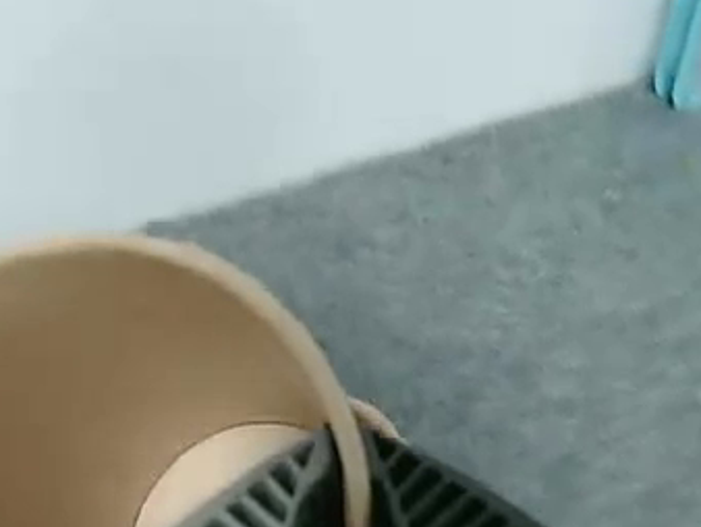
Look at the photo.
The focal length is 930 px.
Q: So how far away from us is the spot at (598, 50) in this picture, in millimetres? No need to be exact.
A: 570mm
Q: So how far away from us is the spot at (478, 505) in this picture, in millimetres? No need to be exact.
A: 107mm
Q: So how far away from us is the spot at (405, 57) in this picture, in millimetres? No need to be exact.
A: 506mm
Q: So how far away from us is the spot at (652, 328) in this picture, in millimetres? No need to be exact.
A: 455mm
Q: So how far away from us is the spot at (467, 210) in this picture, in millimetres? No need to be exact.
A: 499mm
